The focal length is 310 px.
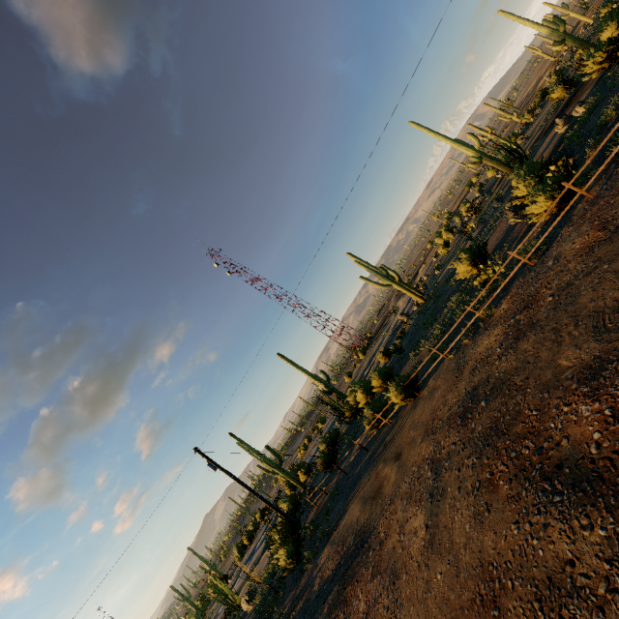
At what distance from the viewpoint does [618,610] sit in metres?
3.29

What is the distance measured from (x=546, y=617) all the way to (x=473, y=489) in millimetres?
2768

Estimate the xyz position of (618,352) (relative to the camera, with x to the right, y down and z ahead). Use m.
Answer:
(5.19, 0.72, 5.20)

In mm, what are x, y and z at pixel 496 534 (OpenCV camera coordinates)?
(3255, 3911, 5383)

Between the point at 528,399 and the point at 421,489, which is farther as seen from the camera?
the point at 421,489

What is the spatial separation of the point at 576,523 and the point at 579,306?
189 inches

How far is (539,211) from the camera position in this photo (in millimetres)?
12000

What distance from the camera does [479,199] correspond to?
136 ft

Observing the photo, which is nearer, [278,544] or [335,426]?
[278,544]

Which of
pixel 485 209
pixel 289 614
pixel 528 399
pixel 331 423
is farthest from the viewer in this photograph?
pixel 331 423

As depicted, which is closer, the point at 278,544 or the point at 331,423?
the point at 278,544

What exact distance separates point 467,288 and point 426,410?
32.2ft

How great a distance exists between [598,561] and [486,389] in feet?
18.0

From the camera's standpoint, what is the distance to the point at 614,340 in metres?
5.43

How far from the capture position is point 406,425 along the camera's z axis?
14.2 metres

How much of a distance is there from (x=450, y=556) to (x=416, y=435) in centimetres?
620

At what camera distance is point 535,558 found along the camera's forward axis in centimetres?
448

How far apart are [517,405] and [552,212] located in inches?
359

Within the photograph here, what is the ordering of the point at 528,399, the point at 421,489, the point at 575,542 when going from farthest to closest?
the point at 421,489 → the point at 528,399 → the point at 575,542

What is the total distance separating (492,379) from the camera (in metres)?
8.94

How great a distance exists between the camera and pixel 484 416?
26.3 feet

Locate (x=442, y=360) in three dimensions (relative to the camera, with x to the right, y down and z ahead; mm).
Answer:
(6429, 2455, 14961)

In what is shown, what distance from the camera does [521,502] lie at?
527cm
